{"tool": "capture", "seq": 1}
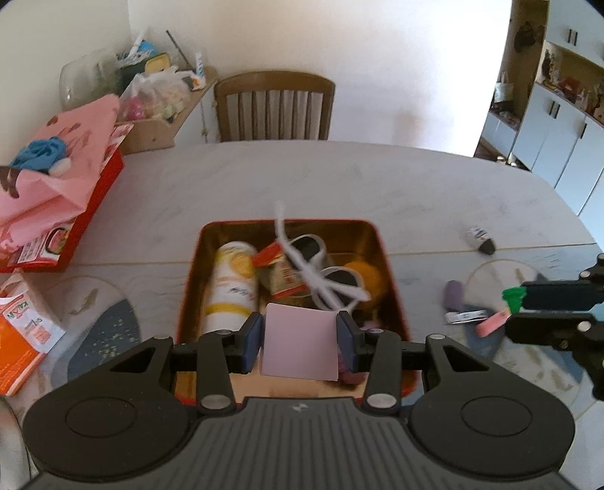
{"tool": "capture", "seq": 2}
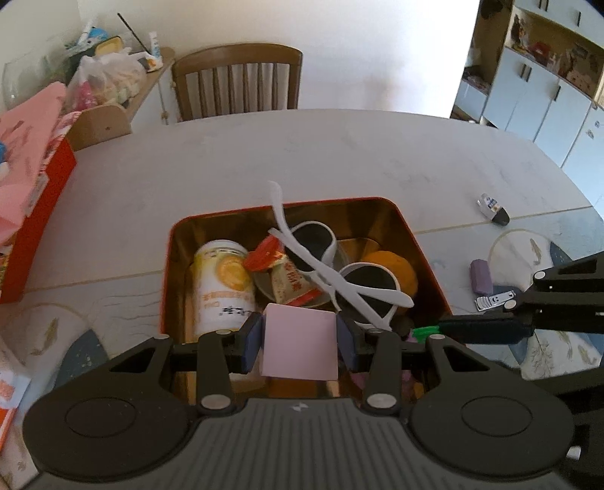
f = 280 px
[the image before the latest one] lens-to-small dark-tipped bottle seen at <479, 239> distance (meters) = 0.350
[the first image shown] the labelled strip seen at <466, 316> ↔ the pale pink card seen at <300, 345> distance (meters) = 0.235
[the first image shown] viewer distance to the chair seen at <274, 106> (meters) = 1.005
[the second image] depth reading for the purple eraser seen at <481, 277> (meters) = 0.241
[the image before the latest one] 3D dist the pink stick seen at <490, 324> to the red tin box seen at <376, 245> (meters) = 0.166
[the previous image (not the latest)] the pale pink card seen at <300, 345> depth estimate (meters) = 0.140
